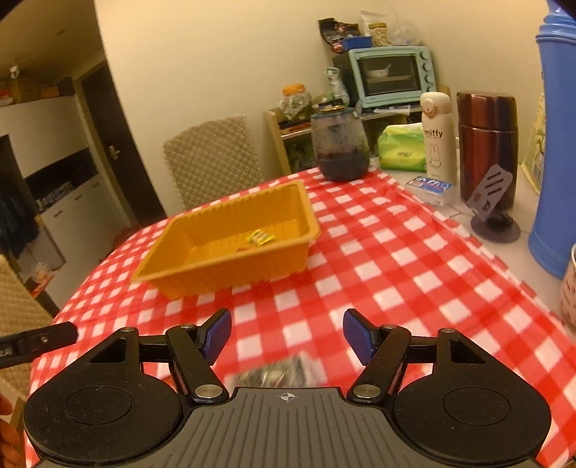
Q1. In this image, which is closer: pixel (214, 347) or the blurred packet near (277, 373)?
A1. Pixel (214, 347)

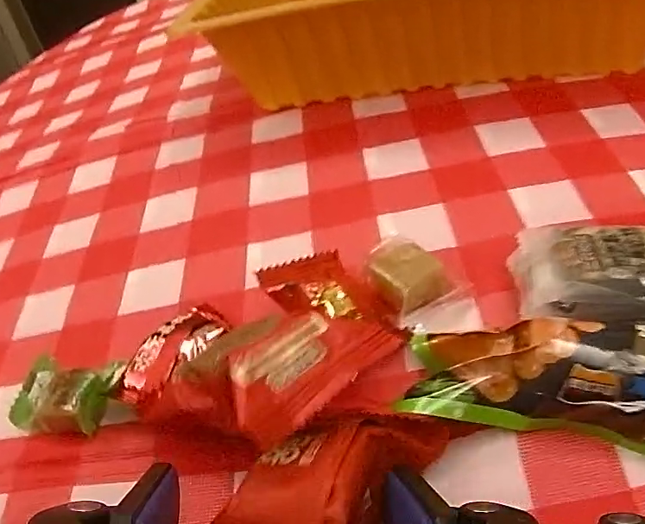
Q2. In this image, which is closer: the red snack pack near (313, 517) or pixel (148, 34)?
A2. The red snack pack near (313, 517)

